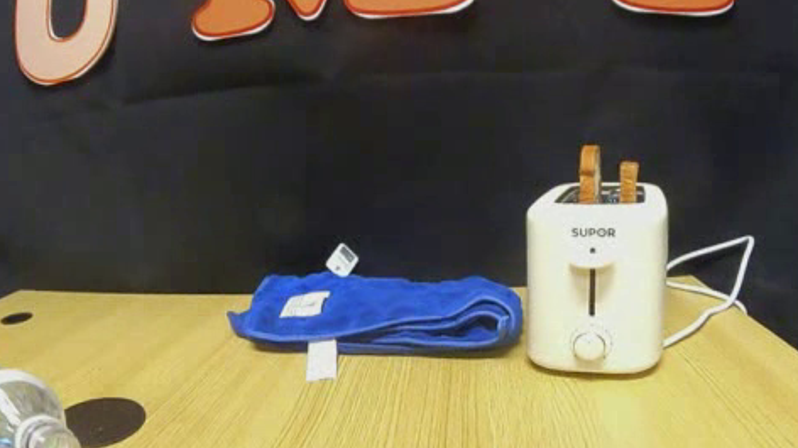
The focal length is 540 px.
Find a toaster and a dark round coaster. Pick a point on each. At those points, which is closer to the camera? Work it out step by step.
Toaster: pixel (595, 278), depth ≈ 42.2 cm
Dark round coaster: pixel (105, 421), depth ≈ 38.0 cm
Comparison: 38.0 < 42.2
Closer: dark round coaster
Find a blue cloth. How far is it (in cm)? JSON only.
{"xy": [377, 313], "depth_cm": 56.9}
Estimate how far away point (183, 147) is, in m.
0.664
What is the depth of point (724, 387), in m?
0.390
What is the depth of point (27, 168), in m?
0.682
